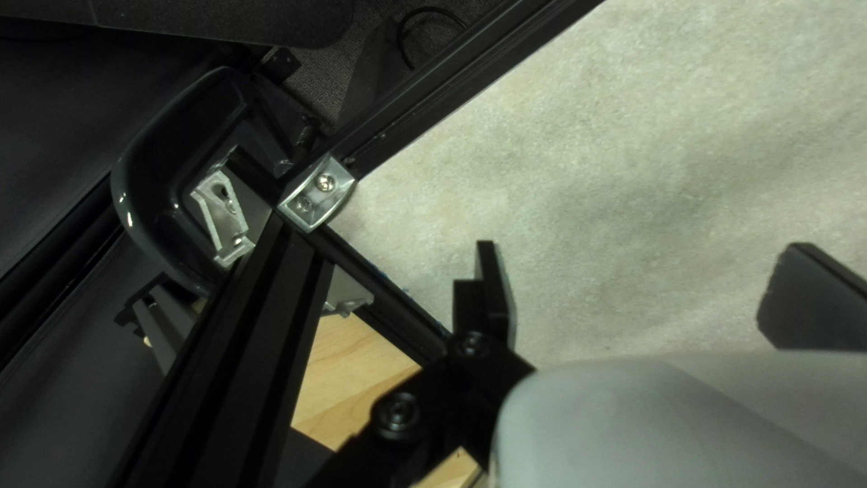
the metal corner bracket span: 3.5 cm
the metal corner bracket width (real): 2.0 cm
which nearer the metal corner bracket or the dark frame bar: The dark frame bar
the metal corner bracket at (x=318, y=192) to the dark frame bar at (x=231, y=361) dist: 9.2 cm
